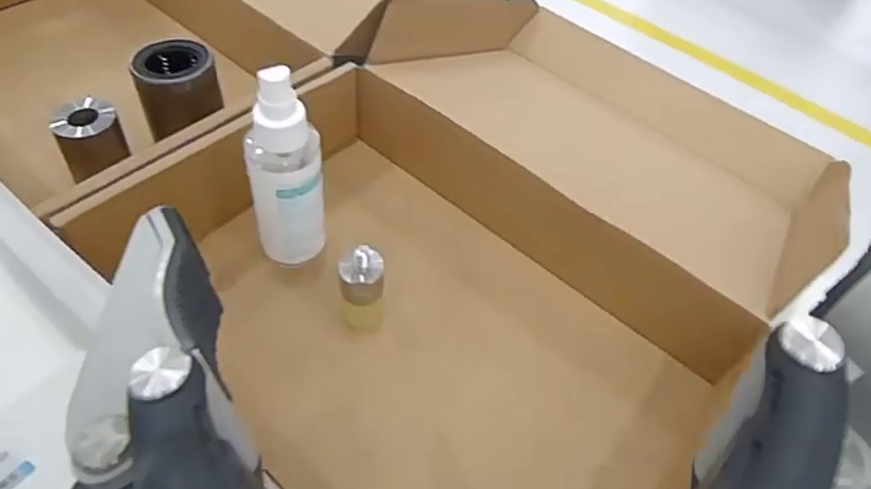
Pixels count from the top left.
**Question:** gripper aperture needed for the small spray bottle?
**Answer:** 39 millimeters

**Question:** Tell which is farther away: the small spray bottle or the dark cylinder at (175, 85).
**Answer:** The dark cylinder

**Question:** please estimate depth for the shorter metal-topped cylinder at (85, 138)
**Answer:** 358 millimeters

